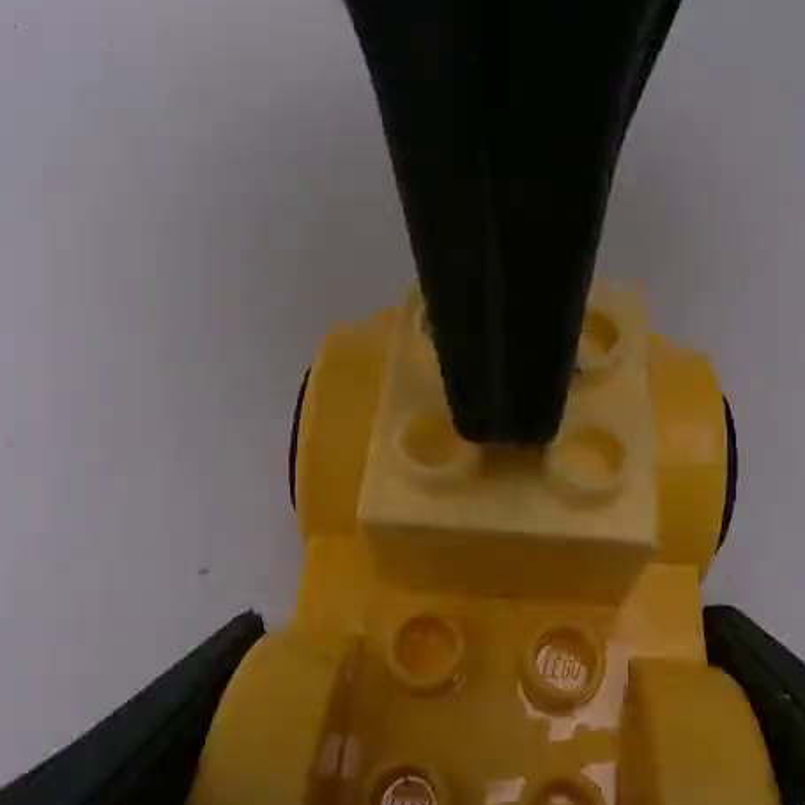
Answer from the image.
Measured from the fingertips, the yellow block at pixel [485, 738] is 2.0 cm away.
